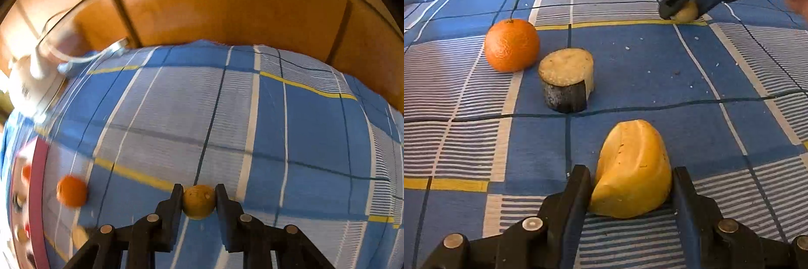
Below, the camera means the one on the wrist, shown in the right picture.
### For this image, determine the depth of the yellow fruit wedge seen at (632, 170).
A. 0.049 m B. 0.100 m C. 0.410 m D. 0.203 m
B

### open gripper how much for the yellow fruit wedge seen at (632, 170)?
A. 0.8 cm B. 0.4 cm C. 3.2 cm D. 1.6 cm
C

